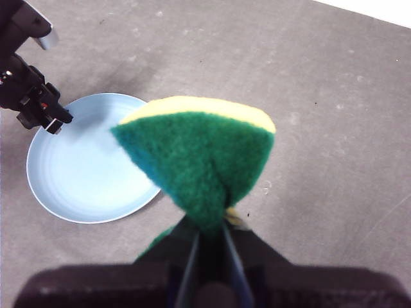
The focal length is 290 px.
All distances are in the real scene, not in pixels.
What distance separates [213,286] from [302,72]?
53.1cm

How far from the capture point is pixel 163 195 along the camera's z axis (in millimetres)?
418

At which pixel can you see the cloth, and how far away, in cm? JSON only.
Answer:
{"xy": [199, 161], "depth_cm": 9.9}

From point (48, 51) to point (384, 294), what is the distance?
2.135ft

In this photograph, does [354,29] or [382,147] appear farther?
[354,29]

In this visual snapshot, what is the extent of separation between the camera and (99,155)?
44.5cm

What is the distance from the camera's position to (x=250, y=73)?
0.540 metres

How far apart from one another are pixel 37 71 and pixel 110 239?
0.797 ft

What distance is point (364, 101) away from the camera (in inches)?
20.09

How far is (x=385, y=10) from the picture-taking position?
2.004 ft

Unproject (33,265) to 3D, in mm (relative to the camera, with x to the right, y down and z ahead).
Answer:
(-224, 143, 367)

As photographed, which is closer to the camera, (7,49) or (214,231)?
(214,231)

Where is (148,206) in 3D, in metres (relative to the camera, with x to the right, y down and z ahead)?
(-0.088, 0.075, 0.409)

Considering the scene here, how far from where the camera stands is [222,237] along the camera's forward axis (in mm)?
102

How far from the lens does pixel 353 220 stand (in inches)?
15.85

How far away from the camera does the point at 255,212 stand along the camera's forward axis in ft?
1.334

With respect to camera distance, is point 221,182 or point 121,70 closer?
point 221,182

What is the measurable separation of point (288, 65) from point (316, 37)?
10.5 cm
